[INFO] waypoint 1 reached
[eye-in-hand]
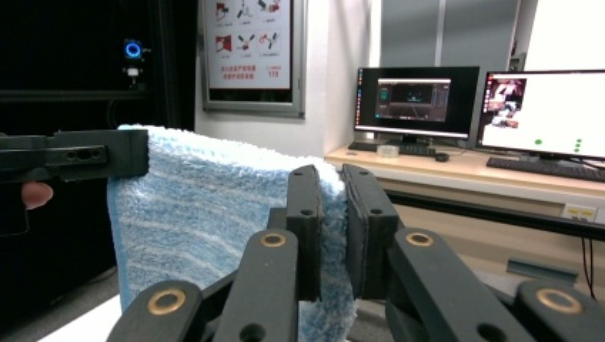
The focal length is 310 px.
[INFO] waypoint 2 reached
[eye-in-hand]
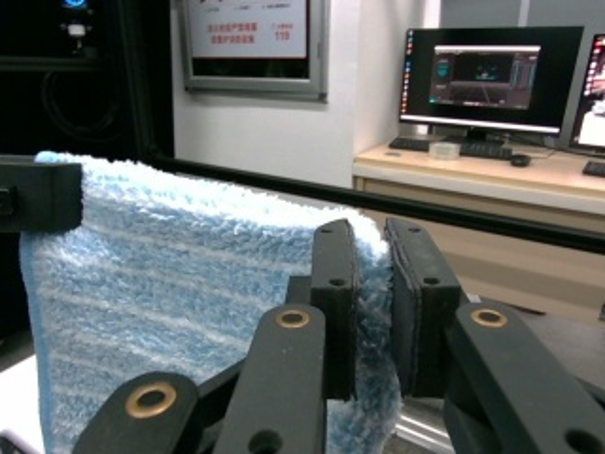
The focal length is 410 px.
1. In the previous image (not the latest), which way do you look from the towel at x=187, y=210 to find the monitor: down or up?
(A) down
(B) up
(B) up
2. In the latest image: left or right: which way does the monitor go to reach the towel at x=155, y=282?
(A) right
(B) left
(B) left
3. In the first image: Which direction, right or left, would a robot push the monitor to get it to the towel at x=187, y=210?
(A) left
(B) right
(A) left
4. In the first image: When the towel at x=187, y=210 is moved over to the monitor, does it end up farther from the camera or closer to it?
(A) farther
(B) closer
(A) farther
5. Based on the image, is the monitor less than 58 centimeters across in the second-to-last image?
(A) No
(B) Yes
(B) Yes
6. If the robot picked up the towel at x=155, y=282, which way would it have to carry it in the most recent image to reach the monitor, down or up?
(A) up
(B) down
(A) up
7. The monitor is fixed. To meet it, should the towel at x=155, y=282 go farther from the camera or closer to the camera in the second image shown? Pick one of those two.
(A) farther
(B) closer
(A) farther
